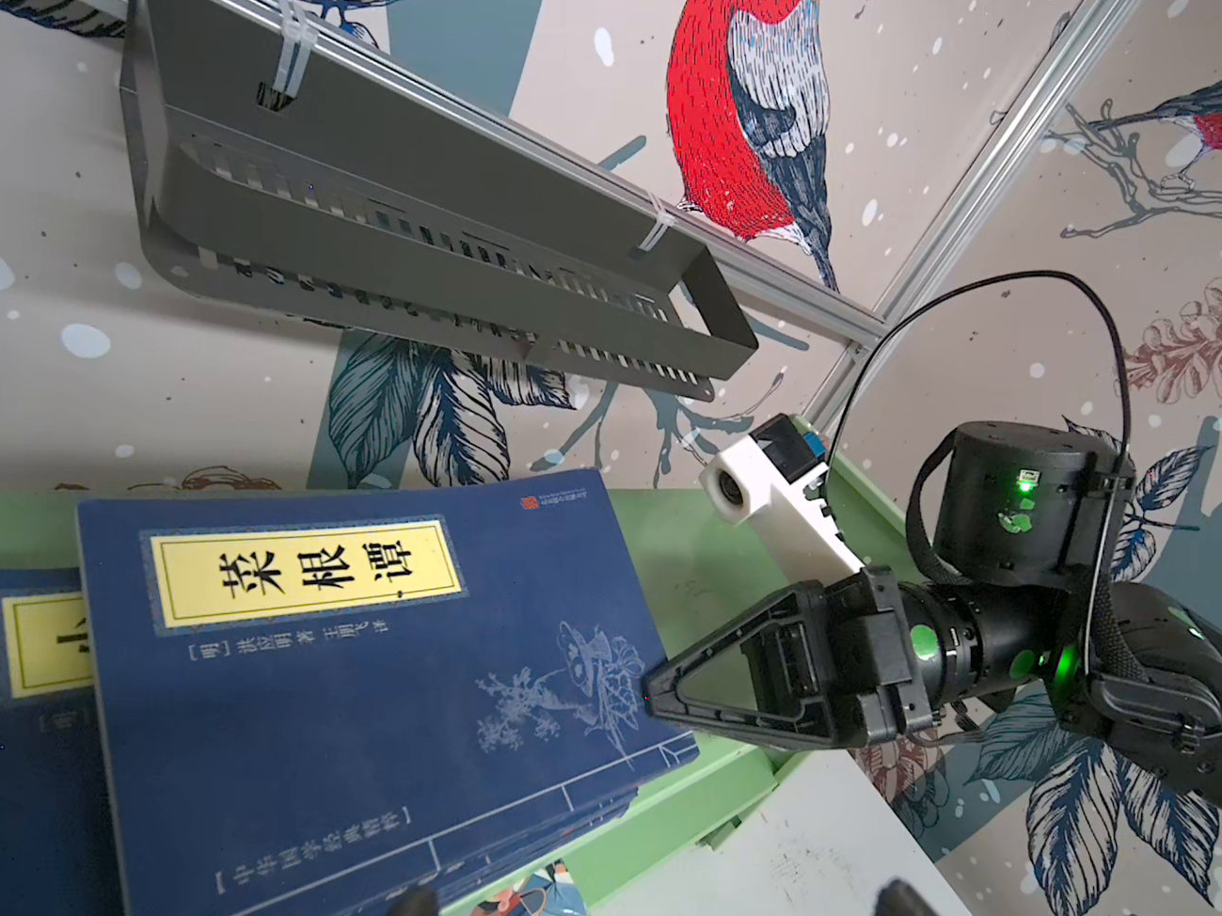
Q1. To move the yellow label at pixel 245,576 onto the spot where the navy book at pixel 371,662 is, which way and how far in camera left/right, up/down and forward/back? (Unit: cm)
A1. right 3.8cm, down 2.8cm and forward 0.7cm

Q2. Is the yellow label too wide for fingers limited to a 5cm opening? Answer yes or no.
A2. no

